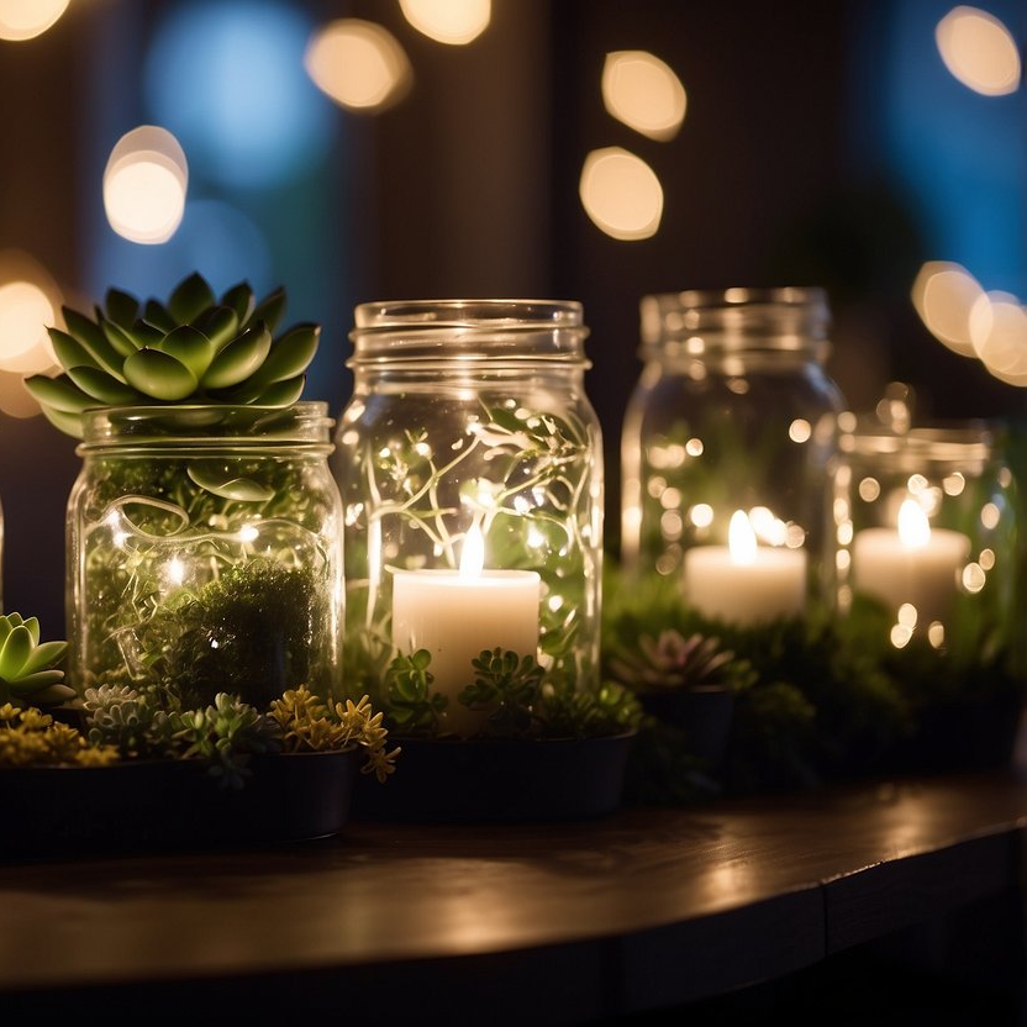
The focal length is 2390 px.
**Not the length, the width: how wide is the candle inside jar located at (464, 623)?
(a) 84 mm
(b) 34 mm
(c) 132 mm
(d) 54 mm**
d

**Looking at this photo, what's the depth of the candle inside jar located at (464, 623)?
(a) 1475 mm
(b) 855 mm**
b

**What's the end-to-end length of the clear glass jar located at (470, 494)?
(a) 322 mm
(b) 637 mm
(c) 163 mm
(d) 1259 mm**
c

